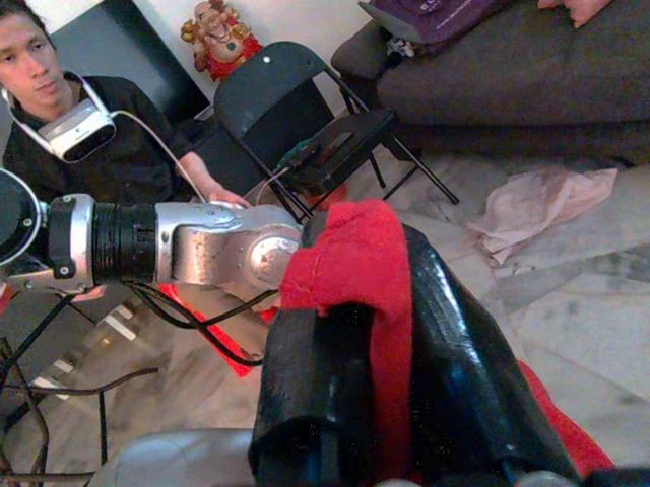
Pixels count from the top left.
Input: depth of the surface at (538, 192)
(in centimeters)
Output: approx. 110.7 centimeters
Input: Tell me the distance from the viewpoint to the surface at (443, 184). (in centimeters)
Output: approx. 130.7 centimeters
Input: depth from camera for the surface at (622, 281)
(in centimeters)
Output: approx. 89.4 centimeters
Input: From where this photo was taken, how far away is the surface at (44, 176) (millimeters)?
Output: approx. 965 millimeters
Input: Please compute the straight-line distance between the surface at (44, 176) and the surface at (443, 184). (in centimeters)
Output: approx. 109.6 centimeters
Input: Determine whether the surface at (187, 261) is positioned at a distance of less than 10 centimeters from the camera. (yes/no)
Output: no
